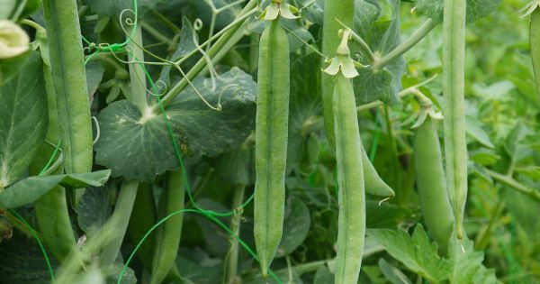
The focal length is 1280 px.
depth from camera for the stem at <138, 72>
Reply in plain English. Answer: Maybe 47.2 centimeters.
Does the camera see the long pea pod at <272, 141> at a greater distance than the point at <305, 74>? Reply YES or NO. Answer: NO
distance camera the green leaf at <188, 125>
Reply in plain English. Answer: The green leaf at <188, 125> sits about 47.2 centimeters away.
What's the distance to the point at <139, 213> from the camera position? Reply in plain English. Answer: Around 50.0 centimeters.
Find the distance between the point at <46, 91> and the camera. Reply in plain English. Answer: I'd say 42.7 centimeters.
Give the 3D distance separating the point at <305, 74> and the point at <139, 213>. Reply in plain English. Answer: Looks like 8.4 centimeters.
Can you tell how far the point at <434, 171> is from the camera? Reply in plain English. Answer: That's 49.9 centimeters.
